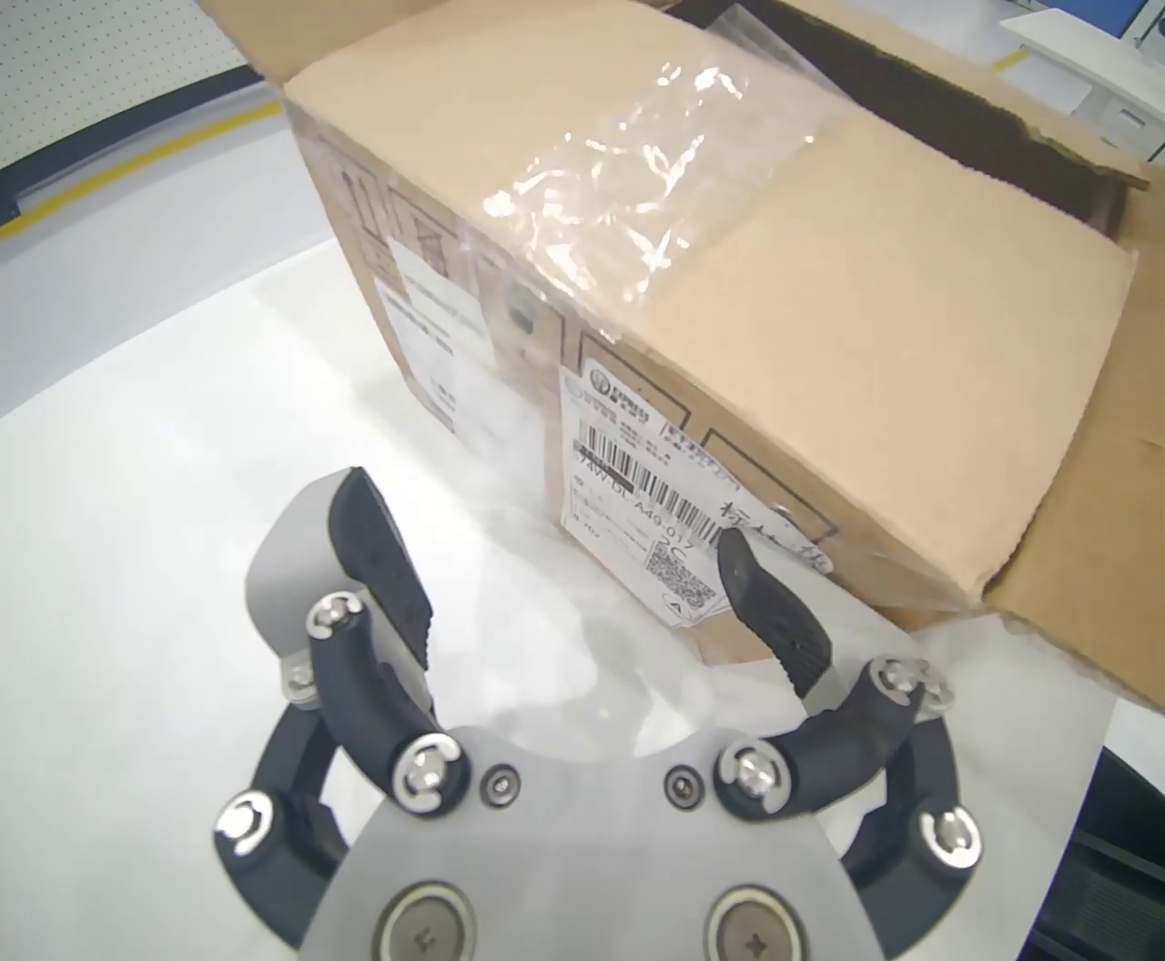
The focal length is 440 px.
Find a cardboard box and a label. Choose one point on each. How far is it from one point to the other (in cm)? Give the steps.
Cardboard box: pixel (879, 335), depth ≈ 9.9 cm
Label: pixel (677, 491), depth ≈ 12.7 cm
Gap in the image plane ≈ 5.6 cm
Depth gap = 12.7 - 9.9 = 2.8 cm
Distance = √(gap in the image plane² + depth gap²) = √(5.6² + 2.8²) = 6.3 cm
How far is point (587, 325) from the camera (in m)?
0.105
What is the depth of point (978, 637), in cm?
23.5
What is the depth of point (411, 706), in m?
0.071
